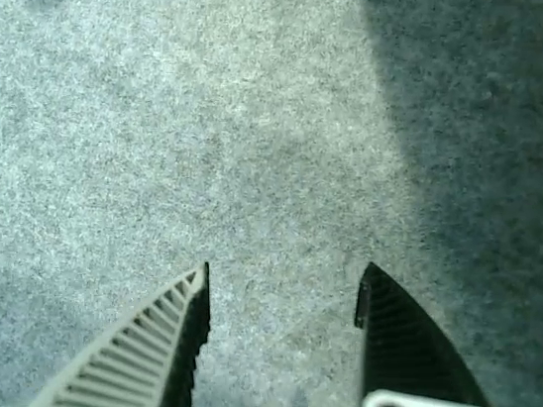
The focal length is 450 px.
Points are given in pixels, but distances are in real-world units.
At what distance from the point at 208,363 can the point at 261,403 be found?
0.032 m

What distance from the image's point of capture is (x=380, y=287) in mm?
117

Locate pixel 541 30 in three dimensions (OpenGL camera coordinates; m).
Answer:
(0.122, 0.078, -0.207)

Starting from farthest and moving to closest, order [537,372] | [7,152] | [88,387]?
[7,152]
[537,372]
[88,387]

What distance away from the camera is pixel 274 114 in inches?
9.10

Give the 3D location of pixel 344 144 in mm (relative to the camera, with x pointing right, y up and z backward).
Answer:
(35, 29, -218)

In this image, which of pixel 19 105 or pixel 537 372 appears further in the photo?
pixel 19 105

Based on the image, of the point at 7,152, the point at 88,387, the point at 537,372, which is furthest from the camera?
the point at 7,152

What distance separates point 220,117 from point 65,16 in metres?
0.132

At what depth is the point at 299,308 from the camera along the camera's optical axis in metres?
0.216

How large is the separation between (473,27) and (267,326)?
171 millimetres

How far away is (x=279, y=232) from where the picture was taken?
0.730 ft

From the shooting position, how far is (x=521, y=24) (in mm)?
209

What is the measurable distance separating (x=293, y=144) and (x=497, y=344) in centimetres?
13.0

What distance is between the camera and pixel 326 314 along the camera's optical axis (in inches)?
8.36

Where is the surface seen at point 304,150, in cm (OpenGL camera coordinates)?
(1.7, 2.7, -22.4)

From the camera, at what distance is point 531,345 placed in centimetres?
19.6

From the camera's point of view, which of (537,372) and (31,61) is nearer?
(537,372)

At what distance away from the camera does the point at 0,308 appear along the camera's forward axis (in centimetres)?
25.8

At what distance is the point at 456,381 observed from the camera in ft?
0.271

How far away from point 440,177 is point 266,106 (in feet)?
0.304

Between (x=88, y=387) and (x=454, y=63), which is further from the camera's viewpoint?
(x=454, y=63)
